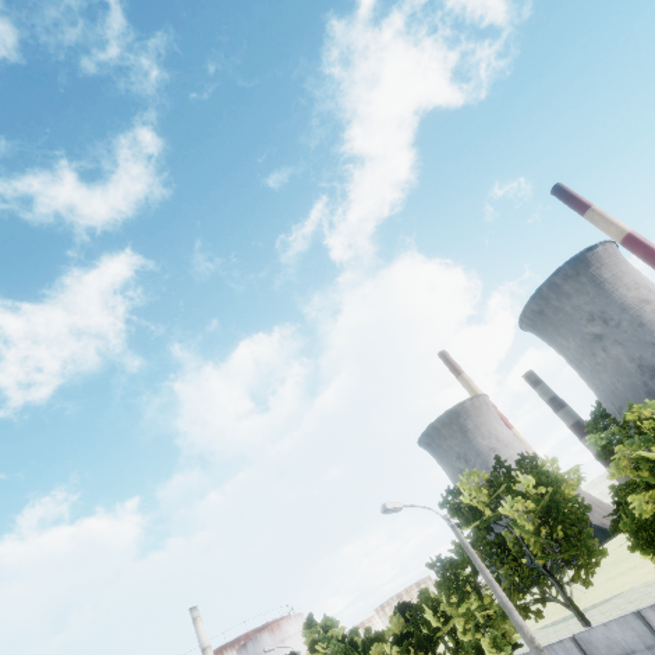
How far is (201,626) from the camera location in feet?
227

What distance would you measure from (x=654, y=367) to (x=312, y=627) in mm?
72798

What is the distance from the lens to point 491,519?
19724 millimetres

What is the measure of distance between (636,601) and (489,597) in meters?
23.4

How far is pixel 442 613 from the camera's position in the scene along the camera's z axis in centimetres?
2887

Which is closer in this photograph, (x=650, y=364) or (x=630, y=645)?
(x=630, y=645)

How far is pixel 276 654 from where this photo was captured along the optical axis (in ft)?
227

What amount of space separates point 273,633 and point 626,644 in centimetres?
7381

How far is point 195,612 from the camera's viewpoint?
70479 mm

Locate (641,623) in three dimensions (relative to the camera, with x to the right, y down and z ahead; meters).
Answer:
(9.27, 8.84, 12.85)

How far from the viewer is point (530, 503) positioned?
18819 millimetres

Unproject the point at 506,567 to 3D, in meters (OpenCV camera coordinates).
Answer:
(7.59, 10.35, 18.51)

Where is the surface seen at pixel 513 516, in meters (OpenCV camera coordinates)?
(7.64, 7.91, 18.11)

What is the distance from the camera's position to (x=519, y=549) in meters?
22.4

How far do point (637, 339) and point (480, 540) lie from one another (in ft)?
248

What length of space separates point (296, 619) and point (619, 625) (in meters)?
75.7

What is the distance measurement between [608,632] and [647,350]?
267 ft

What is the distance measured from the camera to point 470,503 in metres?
20.8

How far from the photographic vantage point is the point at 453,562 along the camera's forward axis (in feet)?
64.6
